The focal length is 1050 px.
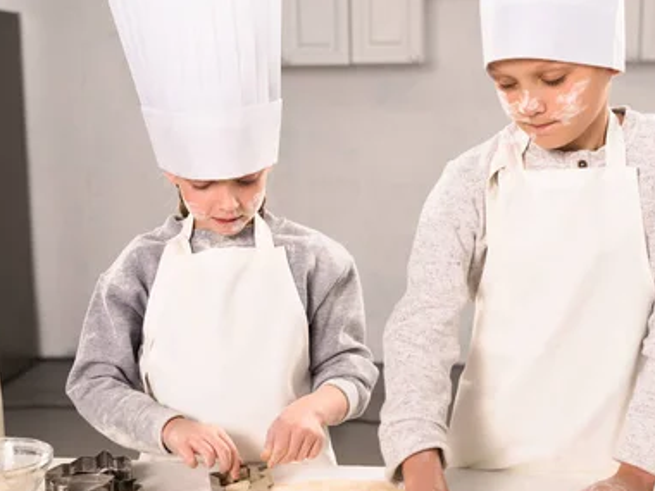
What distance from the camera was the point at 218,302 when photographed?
1.35 metres

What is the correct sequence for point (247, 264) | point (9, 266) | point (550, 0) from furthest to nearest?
point (9, 266), point (247, 264), point (550, 0)

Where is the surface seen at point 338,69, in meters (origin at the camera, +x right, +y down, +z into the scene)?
(0.04, -0.63, 3.80)

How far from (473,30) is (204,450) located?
2.75m

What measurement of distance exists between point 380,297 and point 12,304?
133cm

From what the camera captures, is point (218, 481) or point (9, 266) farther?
point (9, 266)

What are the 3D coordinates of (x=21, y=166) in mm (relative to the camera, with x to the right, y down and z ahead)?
(-1116, -288, 3916)

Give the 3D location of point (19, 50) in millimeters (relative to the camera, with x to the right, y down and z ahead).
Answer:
(-1108, -702, 3883)

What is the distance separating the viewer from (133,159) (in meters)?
3.95

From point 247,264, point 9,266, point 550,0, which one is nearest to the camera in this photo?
point 550,0

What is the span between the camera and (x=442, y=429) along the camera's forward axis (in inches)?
46.1

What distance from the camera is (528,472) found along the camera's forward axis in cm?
124

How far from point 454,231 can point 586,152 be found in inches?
7.4

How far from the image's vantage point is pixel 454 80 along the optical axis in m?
3.74

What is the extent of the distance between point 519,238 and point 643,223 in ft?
0.48

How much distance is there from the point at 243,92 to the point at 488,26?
0.30 metres

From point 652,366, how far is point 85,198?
10.3 ft

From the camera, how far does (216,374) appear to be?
4.44 ft

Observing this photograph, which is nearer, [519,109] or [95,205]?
[519,109]

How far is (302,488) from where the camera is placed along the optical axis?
1.18 meters

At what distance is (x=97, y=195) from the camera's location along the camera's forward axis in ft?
13.1

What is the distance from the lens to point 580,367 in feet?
4.14

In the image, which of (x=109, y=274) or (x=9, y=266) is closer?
(x=109, y=274)
